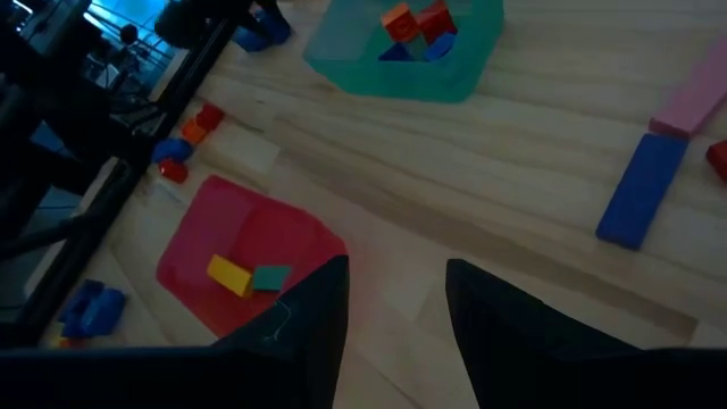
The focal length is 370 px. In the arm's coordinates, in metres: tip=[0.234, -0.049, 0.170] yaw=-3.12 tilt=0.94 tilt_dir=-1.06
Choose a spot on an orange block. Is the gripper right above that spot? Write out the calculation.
Orange block: at (398, 21)
Where the gripper would land: (529, 331)
Gap right in the picture ≈ -0.073 m
Gap up in the picture ≈ 0.321 m
Picture right, in the arm's axes = (cos(yaw), sin(yaw)) = (cos(-3.12), sin(-3.12)) = (-1.000, -0.022)
Picture up, in the arm's axes = (-sin(yaw), cos(yaw)) = (0.022, -1.000)
Move = gap right × picture right + gap up × picture up = -0.073 × (-1.000, -0.022) + 0.321 × (0.022, -1.000) = (0.080, -0.319) m
New position = tip + move = (0.234, -0.049) + (0.080, -0.319) = (0.314, -0.368) m
Length of the move = √(0.080² + (-0.319)²) = 0.329 m
Lined up (within 0.02 m)? 0.329 ≥ 0.02, so no
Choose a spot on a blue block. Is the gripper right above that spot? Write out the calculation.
Blue block: at (648, 177)
Where the gripper would land: (529, 331)
Gap right in the picture ≈ 0.091 m
Gap up in the picture ≈ 0.089 m
Picture right, in the arm's axes = (cos(yaw), sin(yaw)) = (cos(-3.12), sin(-3.12)) = (-1.000, -0.022)
Picture up, in the arm's axes = (-sin(yaw), cos(yaw)) = (0.022, -1.000)
Move = gap right × picture right + gap up × picture up = 0.091 × (-1.000, -0.022) + 0.089 × (0.022, -1.000) = (-0.089, -0.091) m
New position = tip + move = (0.234, -0.049) + (-0.089, -0.091) = (0.145, -0.140) m
Length of the move = √((-0.089)² + (-0.091)²) = 0.127 m
Lined up (within 0.02 m)? 0.127 ≥ 0.02, so no
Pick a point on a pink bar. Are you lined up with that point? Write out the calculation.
Pink bar: at (679, 119)
Where the gripper would land: (529, 331)
Gap right in the picture ≈ 0.118 m
Gap up in the picture ≈ 0.125 m
Picture right, in the arm's axes = (cos(yaw), sin(yaw)) = (cos(-3.12), sin(-3.12)) = (-1.000, -0.022)
Picture up, in the arm's axes = (-sin(yaw), cos(yaw)) = (0.022, -1.000)
Move = gap right × picture right + gap up × picture up = 0.118 × (-1.000, -0.022) + 0.125 × (0.022, -1.000) = (-0.115, -0.128) m
New position = tip + move = (0.234, -0.049) + (-0.115, -0.128) = (0.119, -0.177) m
Length of the move = √((-0.115)² + (-0.128)²) = 0.172 m
Lined up (within 0.02 m)? 0.172 ≥ 0.02, so no
